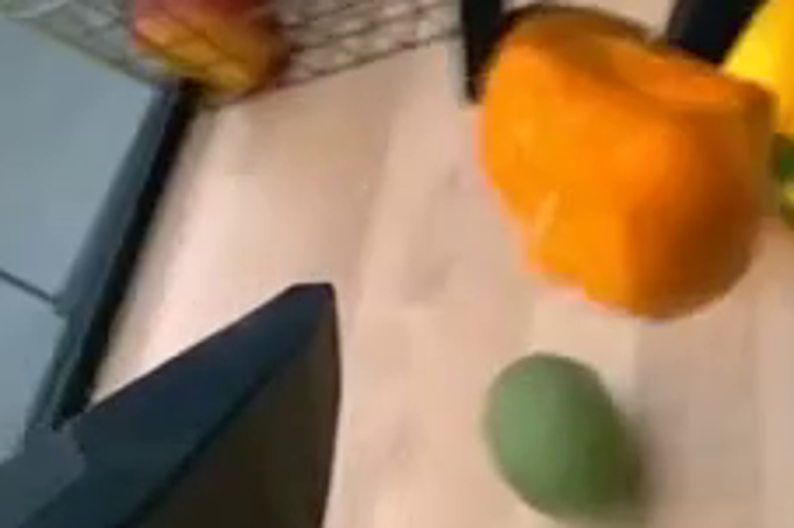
Pushing the orange pepper to the small round green fruit located at (561, 435) moves it, in depth from the camera, farther
Vertical direction in the photo, the orange pepper to the small round green fruit located at (561, 435): down.
